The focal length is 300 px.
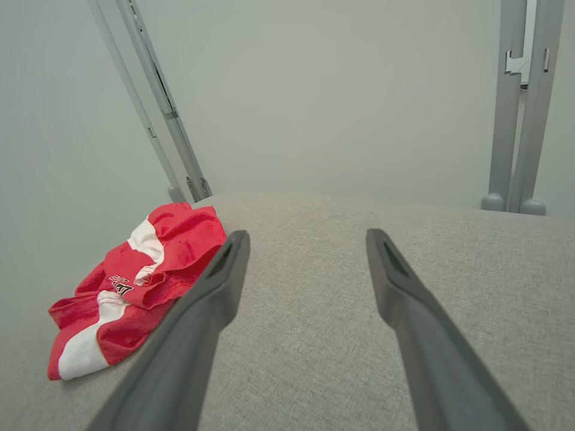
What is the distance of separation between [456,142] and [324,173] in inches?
13.52

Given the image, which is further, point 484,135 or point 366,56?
point 366,56

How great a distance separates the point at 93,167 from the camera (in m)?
0.938

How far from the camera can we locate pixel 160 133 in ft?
3.597

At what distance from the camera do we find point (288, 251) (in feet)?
1.140

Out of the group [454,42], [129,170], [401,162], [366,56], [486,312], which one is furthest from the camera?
[129,170]

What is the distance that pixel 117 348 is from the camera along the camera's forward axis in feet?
0.869

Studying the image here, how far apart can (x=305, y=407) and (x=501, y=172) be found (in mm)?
597

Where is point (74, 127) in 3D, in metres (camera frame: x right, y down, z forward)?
(-0.632, -0.261, 0.882)

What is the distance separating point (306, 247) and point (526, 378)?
0.223 metres

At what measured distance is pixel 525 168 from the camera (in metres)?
0.536

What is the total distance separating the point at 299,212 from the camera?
44.1cm

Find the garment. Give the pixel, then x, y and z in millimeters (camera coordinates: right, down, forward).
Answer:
(135,281), at (-165, 72, 326)

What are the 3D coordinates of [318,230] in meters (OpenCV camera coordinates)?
(0.040, 0.019, 0.376)

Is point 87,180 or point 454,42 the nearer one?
point 454,42

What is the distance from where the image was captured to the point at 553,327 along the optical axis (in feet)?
0.626

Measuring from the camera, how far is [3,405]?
0.906ft

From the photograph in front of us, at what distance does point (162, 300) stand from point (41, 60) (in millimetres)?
897
